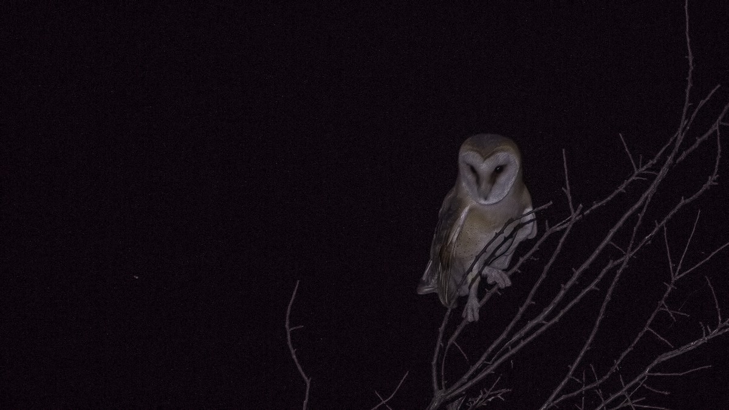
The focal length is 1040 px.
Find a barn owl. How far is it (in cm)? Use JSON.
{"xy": [479, 222], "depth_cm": 175.2}
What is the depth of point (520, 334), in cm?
147.6
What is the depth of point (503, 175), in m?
1.695
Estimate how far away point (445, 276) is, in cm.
180.6
